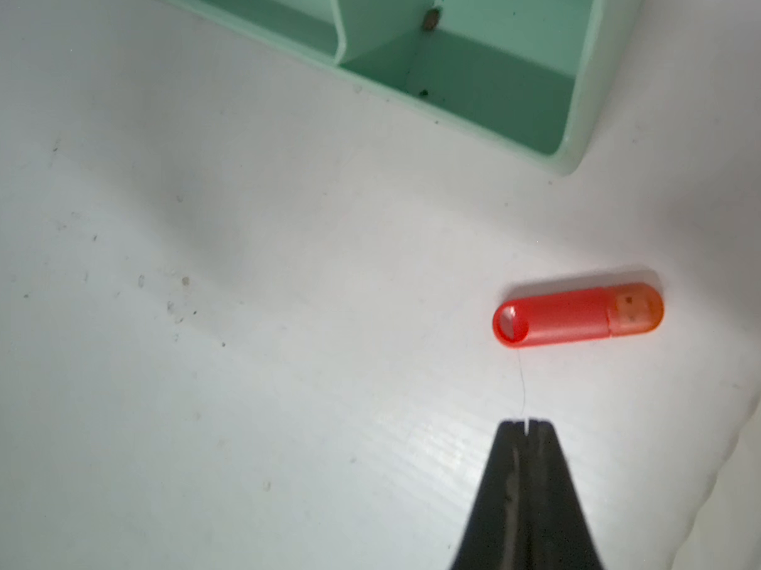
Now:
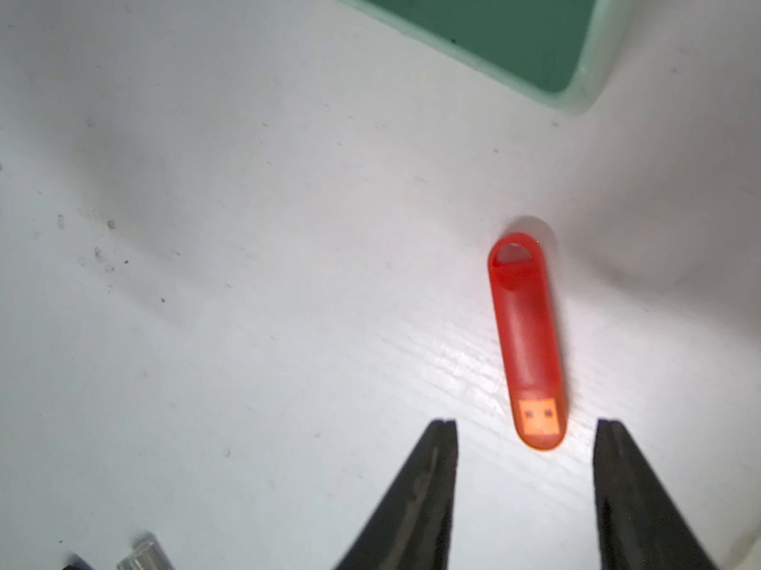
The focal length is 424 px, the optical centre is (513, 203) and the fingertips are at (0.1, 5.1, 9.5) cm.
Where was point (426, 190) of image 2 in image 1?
[452, 238]
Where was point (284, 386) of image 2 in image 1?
[325, 416]
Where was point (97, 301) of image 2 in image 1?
[163, 349]
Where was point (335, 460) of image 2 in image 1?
[367, 484]
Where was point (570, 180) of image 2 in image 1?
[563, 225]
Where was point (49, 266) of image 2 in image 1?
[124, 321]
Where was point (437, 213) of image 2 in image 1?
[460, 256]
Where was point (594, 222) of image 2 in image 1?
[583, 257]
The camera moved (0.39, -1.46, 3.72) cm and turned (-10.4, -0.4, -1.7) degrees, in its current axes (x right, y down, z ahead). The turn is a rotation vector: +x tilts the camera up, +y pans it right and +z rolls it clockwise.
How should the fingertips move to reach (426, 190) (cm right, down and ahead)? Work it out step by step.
Match in image 1: (452, 238)
Lens distortion: small, but non-square pixels can throw off triangulation
Depth by eye: about 13.3 cm
Right of the camera = (x - centre x) * depth / focal length = (426 - 513) * 13.3 / 424 = -2.7 cm
Down from the camera = (y - centre y) * depth / focal length = (190 - 203) * 13.3 / 424 = -0.4 cm
From the fingertips = (right, down, depth) - fingertips = (-2.7, -0.4, 13.3) - (0.1, 5.1, 9.5) = (-2.8, -5.5, 3.8) cm
Between the fingers? no
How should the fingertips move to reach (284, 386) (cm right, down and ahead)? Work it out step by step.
Match in image 1: (325, 416)
Lens distortion: small
With the camera's turn undone = (325, 416) rotated by (10.4, 0.4, 1.7) degrees = (336, 321)
Parallax in y = 321 - 386 = -65 px
Pixels from centre = 321 - 203 = 118 px
Depth = (focal length * move down - pixels from centre * move ahead) / parallax = (424 * (-1.46) - 118 * 3.72) / (-65) = (-619.04 - 438.96) / (-65) = -1058 / (-65) = 16.3 cm
Right of the camera: about -8.9 cm
Down from the camera: about 6.6 cm
From the fingertips = (right, down, depth) - fingertips = (-8.9, 6.6, 16.3) - (0.1, 5.1, 9.5) = (-9.0, 1.5, 6.8) cm
Between the fingers? no
